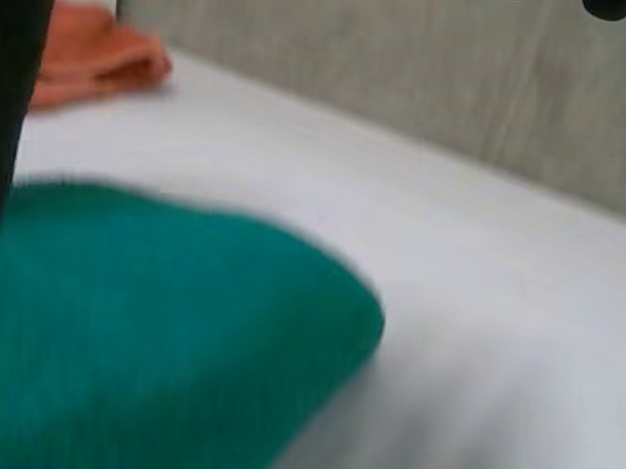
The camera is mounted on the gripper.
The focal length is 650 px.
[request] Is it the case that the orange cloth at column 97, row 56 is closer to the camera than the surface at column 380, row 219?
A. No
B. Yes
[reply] A
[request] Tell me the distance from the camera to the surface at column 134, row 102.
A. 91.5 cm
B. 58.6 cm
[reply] B
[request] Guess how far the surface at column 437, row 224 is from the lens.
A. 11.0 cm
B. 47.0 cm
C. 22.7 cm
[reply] B
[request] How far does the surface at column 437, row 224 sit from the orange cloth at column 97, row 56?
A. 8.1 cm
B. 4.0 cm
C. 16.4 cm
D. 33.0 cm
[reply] D
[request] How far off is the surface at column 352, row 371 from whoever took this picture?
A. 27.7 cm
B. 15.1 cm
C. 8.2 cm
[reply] A
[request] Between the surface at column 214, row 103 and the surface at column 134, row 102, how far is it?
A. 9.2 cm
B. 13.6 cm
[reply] A
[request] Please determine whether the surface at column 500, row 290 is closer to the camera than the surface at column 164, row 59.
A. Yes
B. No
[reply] A
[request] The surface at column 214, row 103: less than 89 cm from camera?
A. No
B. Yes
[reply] B
